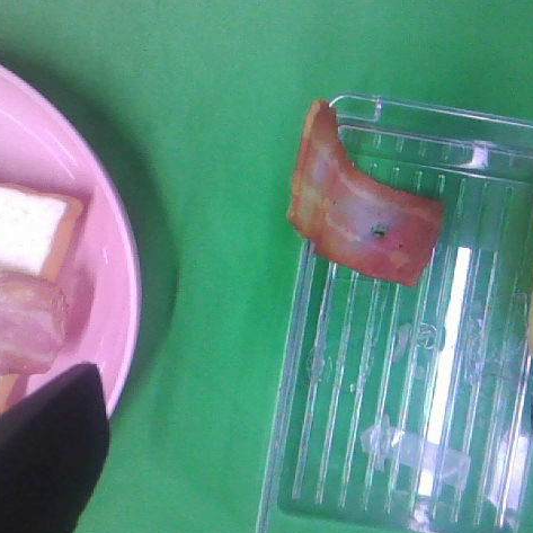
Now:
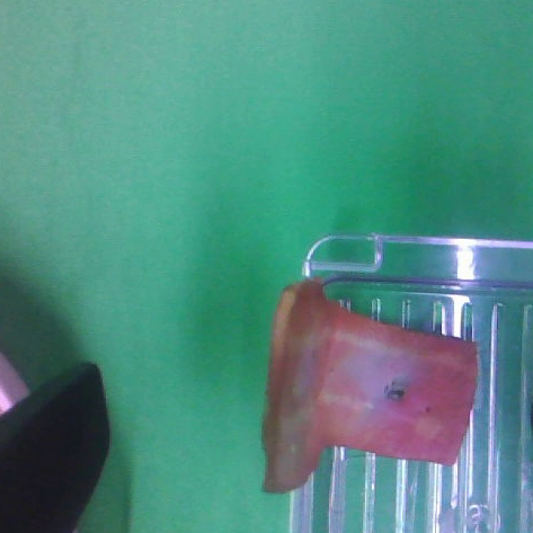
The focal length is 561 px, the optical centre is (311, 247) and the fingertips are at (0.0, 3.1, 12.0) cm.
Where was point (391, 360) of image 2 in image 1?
[378, 209]
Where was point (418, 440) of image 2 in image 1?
[390, 266]
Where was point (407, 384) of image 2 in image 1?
[387, 228]
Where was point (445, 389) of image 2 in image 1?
[415, 233]
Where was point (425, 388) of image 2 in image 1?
[400, 231]
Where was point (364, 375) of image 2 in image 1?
[357, 217]
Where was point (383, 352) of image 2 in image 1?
[373, 202]
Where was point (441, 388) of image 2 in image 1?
[412, 232]
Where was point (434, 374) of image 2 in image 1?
[408, 222]
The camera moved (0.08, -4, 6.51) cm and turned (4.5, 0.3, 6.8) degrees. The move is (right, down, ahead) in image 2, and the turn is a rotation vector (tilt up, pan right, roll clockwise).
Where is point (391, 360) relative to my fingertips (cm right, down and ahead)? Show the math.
Match in image 1: (378, 209)
Lens distortion: small
With the camera's turn undone = (378, 209) rotated by (-4.5, -0.3, -6.8) degrees = (373, 246)
Disparity in y = 246 - 360 = -114 px
Pixels from centre = 246 - 247 = -1 px
Depth = (focal length * move down - pixels from centre * move ahead) / disparity = (561 * (-4) - (-1) * 6.51) / (-114) = (-2244 - (-6.51)) / (-114) = -2237.49 / (-114) = 19.6 cm
Right of the camera = (x - centre x) * depth / focal length = (391 - 311) * 19.6 / 561 = 2.8 cm
Down from the camera = (y - centre y) * depth / focal length = (360 - 247) * 19.6 / 561 = 3.9 cm
From the fingertips = (right, down, depth) - fingertips = (2.8, 3.9, 19.6) - (0.0, 3.1, 12.0) = (2.8, 0.8, 7.6) cm
Would the fingertips close on that exact spot? no
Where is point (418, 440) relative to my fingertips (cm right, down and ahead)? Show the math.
Match in image 1: (390, 266)
Lens distortion: small
With the camera's turn undone = (390, 266) rotated by (-4.5, -0.3, -6.8) degrees = (392, 301)
Disparity in y = 301 - 440 = -139 px
Pixels from centre = 301 - 247 = 54 px
Depth = (focal length * move down - pixels from centre * move ahead) / disparity = (561 * (-4) - 54 * 6.51) / (-139) = (-2244 - 351.54) / (-139) = -2595.54 / (-139) = 18.7 cm
Right of the camera = (x - centre x) * depth / focal length = (418 - 311) * 18.7 / 561 = 3.6 cm
Down from the camera = (y - centre y) * depth / focal length = (440 - 247) * 18.7 / 561 = 6.4 cm
From the fingertips = (right, down, depth) - fingertips = (3.6, 6.4, 18.7) - (0.0, 3.1, 12.0) = (3.6, 3.3, 6.7) cm
Would the fingertips close on that exact spot? no
